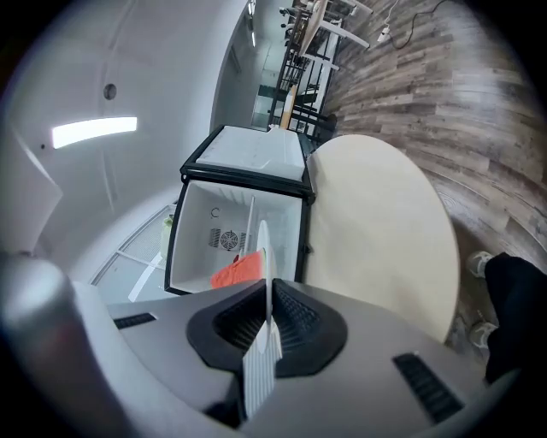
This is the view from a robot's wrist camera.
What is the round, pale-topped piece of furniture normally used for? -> Putting things on
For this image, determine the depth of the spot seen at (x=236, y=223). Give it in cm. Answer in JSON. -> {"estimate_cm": 61.8}
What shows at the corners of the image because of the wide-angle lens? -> Dark, blacked-out corners
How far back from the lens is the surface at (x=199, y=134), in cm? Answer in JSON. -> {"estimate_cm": 212.5}
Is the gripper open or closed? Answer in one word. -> Closed
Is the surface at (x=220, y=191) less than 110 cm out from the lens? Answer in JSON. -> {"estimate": true}
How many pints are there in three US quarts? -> Six pints
